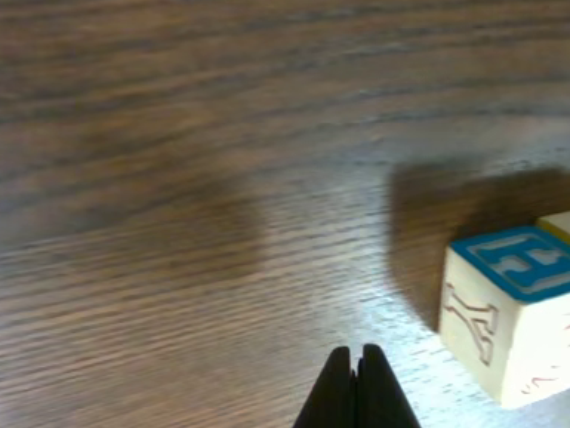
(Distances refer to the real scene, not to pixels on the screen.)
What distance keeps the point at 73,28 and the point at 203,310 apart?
60 millimetres

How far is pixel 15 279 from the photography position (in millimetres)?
97

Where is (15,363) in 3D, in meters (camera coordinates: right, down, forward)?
(-0.052, 0.029, 0.103)

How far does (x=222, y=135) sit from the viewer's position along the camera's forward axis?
0.096m

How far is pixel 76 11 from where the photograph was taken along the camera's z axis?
82 millimetres

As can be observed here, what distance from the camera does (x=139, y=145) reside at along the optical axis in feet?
0.305

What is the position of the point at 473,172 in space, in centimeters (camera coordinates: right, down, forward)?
(4.8, -1.0, 11.6)

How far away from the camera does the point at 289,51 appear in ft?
0.305

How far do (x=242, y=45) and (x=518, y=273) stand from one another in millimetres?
80

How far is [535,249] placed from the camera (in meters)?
0.115

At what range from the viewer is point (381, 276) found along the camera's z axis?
120 millimetres

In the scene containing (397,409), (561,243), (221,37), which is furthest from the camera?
(561,243)

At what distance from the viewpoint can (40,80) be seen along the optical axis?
0.279 feet

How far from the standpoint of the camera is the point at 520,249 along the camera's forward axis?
0.380 feet

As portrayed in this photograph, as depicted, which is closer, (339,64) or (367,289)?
(339,64)

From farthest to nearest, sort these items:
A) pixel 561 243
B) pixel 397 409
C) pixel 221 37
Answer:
pixel 561 243 > pixel 221 37 > pixel 397 409

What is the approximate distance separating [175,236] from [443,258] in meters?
0.068

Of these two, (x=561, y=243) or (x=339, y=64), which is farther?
(x=561, y=243)

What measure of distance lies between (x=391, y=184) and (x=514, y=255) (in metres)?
0.037

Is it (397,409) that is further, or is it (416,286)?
(416,286)

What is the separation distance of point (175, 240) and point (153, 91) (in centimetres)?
3.0

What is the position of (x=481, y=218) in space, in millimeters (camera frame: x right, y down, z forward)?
(53, 1, 123)

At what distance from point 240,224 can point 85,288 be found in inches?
1.26
